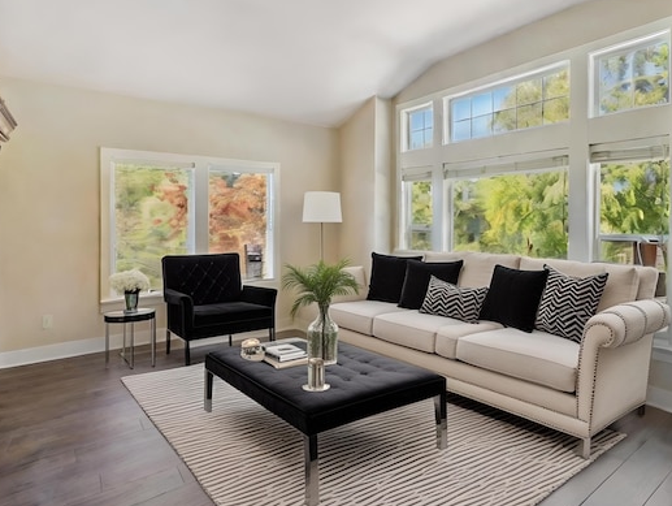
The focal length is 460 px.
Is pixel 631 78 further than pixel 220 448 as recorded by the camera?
Yes

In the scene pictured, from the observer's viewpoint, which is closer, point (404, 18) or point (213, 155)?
point (404, 18)

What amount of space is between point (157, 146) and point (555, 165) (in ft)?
12.4

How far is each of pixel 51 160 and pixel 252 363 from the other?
2919 mm

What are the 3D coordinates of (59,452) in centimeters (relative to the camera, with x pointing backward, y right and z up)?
(-260, -148, -107)

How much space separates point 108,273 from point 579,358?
4061 millimetres

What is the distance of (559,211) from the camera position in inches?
148

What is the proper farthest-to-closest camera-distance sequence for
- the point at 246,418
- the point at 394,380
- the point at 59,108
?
the point at 59,108, the point at 246,418, the point at 394,380

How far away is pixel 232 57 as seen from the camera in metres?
4.15

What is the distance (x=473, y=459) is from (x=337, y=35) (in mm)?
3432

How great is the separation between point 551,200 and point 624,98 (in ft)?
3.06

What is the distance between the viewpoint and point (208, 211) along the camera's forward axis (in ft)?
16.6

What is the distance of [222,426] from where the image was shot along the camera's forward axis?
288cm

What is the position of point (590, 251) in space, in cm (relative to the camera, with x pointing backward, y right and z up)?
(-354, 199, 1)

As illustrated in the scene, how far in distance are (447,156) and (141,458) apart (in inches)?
144

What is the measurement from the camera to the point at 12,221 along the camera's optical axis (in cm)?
408

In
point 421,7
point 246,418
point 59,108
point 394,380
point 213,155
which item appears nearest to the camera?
point 394,380

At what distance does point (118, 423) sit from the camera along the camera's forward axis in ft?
9.69

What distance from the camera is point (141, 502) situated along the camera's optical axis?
2.13 m

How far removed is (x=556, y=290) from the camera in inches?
121

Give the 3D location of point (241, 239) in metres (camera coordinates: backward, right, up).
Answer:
(-5.33, -1.08, 0.15)

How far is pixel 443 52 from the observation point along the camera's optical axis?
444 cm

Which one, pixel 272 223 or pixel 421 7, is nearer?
pixel 421 7
